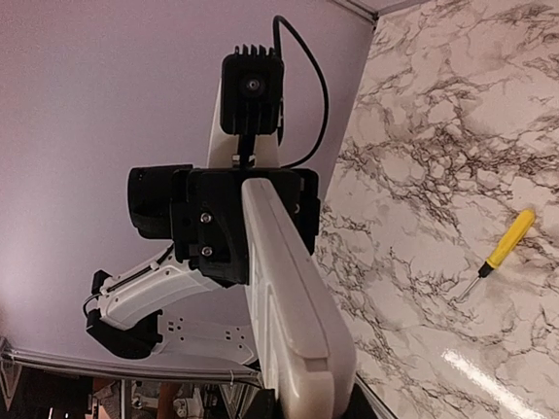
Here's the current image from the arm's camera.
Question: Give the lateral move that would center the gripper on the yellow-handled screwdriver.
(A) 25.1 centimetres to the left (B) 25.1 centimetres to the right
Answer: (B) 25.1 centimetres to the right

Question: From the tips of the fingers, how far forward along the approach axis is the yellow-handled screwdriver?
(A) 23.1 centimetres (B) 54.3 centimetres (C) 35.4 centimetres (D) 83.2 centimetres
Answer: (A) 23.1 centimetres

